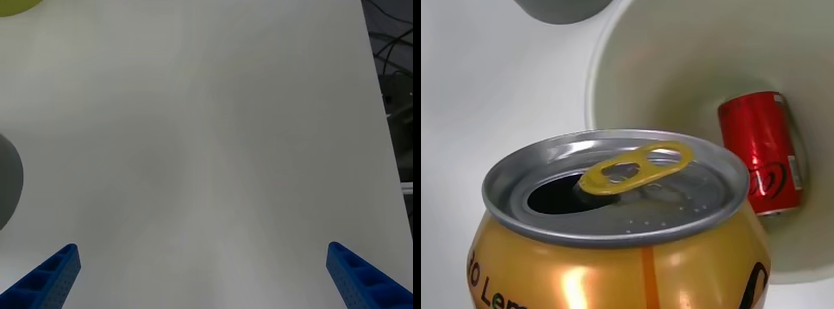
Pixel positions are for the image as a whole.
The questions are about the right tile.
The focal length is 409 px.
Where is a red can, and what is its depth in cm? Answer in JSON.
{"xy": [762, 153], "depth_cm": 39.7}
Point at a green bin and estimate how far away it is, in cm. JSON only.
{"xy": [692, 20], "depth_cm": 30.0}
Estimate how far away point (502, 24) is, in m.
0.54
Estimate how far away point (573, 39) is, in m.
0.52
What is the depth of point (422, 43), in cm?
56.0
